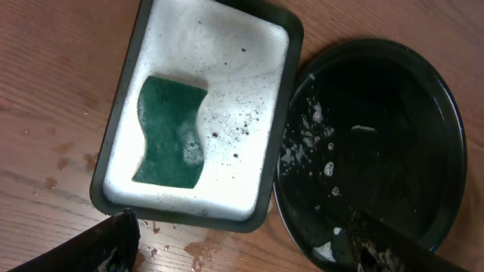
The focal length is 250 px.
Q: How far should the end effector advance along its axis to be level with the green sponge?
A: Approximately 0.170 meters.
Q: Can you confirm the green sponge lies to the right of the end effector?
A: No.
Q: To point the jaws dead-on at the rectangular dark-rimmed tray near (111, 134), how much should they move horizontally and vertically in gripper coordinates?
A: Left 0.141 meters / down 0.041 meters.
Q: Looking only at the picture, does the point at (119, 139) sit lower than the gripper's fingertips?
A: No.
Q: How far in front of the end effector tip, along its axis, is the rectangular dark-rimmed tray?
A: Approximately 0.164 meters.
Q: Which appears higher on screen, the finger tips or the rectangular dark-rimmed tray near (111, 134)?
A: The rectangular dark-rimmed tray near (111, 134).
